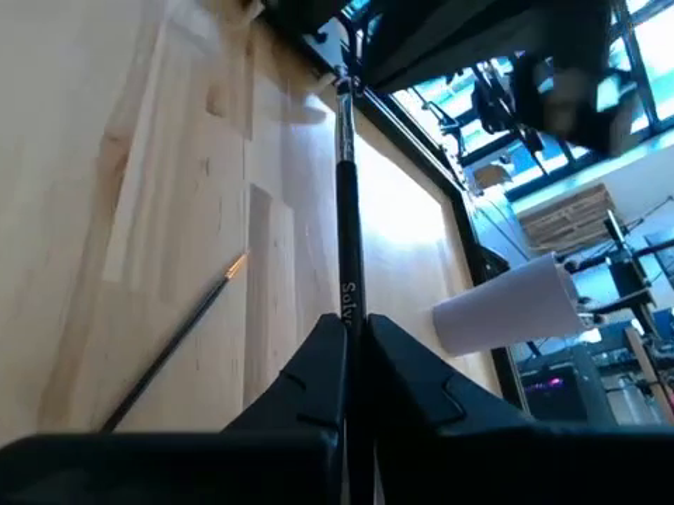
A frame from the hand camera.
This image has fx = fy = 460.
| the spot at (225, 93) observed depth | 34.0 cm |
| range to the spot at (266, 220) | 31.8 cm |
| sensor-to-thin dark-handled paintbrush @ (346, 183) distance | 12.2 cm |
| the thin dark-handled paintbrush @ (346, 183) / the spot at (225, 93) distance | 25.6 cm |
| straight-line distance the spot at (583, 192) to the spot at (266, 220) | 551.3 cm |
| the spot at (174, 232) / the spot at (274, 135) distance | 15.7 cm |
